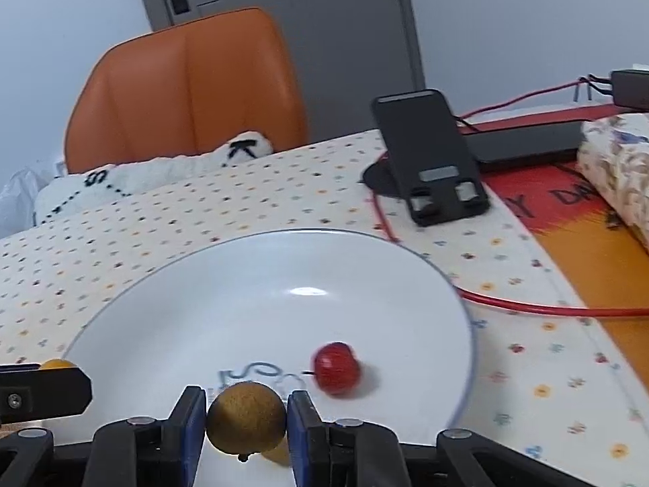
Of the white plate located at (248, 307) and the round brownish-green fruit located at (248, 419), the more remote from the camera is the white plate.
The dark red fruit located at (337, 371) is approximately 2.1 cm in width.
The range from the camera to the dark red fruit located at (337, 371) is 22.4 cm.
